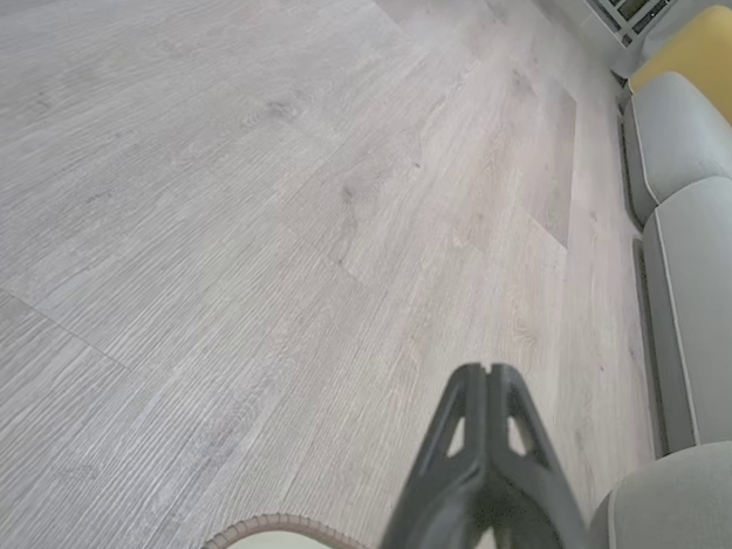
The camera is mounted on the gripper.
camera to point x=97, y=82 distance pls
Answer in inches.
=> roughly 31.5 inches
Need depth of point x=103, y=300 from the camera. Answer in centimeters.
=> roughly 62.5 centimeters
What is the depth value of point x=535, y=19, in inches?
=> roughly 105.1 inches
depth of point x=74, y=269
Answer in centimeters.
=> roughly 62.7 centimeters
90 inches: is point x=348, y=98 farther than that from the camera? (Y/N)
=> N
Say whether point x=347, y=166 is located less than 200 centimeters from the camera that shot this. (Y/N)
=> Y
